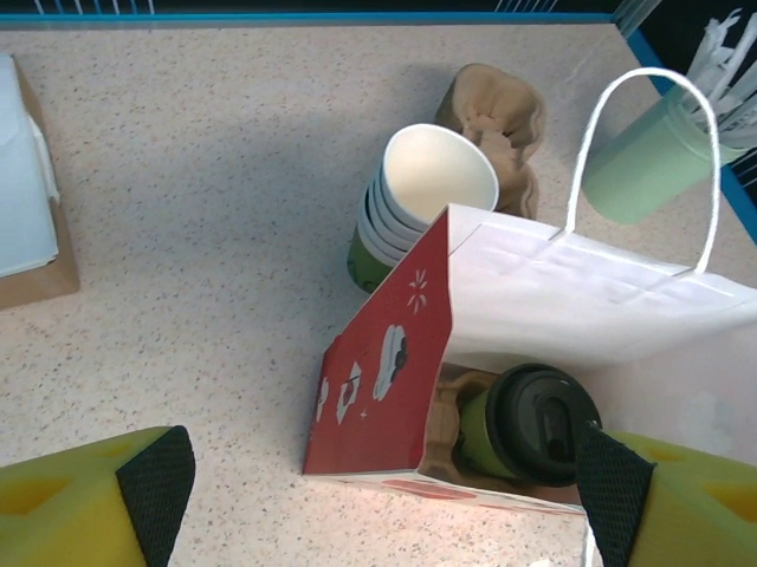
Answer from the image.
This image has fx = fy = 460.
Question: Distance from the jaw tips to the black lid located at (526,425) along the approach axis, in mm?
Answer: 171 mm

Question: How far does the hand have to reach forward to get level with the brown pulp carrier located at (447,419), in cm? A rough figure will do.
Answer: 23 cm

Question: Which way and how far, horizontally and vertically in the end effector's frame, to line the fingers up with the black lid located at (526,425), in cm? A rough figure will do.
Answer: 10 cm to the right and 16 cm down

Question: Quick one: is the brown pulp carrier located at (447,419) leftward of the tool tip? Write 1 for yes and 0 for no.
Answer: 0

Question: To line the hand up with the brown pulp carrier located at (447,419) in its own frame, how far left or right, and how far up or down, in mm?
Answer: 53 mm to the right and 207 mm down

